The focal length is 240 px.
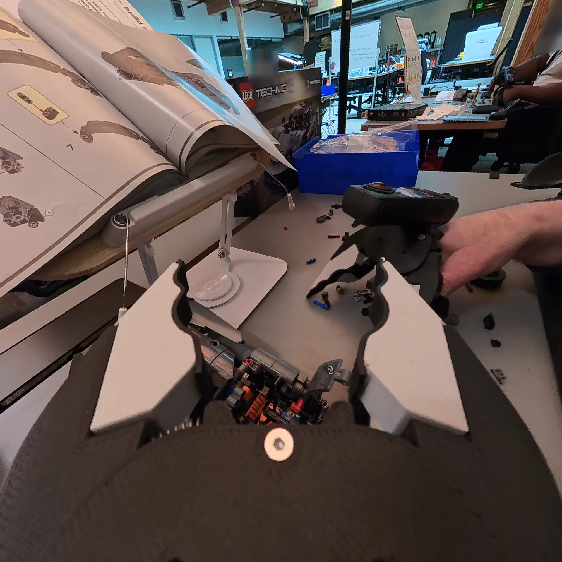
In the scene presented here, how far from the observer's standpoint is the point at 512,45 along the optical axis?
3789 mm

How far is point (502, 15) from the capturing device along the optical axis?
4263 millimetres

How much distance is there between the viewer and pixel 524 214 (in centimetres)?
22.4

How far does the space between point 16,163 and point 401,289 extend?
0.842 ft

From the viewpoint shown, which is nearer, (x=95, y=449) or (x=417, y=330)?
(x=95, y=449)

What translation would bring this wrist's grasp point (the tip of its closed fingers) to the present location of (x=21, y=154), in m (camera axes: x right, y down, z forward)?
(-0.182, -0.073, 0.013)

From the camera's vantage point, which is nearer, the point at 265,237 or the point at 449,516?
the point at 449,516

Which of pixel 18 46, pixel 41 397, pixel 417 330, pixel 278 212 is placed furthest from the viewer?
pixel 278 212

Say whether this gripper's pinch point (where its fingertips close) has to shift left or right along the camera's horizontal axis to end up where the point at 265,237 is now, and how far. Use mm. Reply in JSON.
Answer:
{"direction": "left", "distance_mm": 33}

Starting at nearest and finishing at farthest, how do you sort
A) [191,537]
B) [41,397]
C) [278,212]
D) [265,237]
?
1. [191,537]
2. [41,397]
3. [265,237]
4. [278,212]

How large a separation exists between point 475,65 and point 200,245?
6.182 metres

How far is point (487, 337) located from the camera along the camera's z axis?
0.872ft

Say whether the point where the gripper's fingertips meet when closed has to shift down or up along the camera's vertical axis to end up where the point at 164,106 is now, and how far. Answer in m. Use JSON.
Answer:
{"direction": "up", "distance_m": 0.139}

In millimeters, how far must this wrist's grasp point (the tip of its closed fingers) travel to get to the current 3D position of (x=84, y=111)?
203

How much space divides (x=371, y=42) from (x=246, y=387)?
242.23 inches

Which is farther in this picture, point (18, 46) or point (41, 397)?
point (41, 397)

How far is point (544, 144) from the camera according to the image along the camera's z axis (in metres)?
1.447

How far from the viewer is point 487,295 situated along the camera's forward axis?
311 mm

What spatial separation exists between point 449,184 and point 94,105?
0.699m

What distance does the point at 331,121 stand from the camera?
4378mm

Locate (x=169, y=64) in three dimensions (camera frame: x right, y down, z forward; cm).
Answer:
(-13.8, -26.8, 29.1)

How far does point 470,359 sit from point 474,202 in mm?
589

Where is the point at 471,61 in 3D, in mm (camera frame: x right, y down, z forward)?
(3369, -3886, 4165)

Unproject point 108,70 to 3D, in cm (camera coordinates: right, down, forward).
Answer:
(-15.1, -18.4, 20.7)

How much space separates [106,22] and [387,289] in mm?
387

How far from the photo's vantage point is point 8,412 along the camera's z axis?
0.266m

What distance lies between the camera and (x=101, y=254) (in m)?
0.191
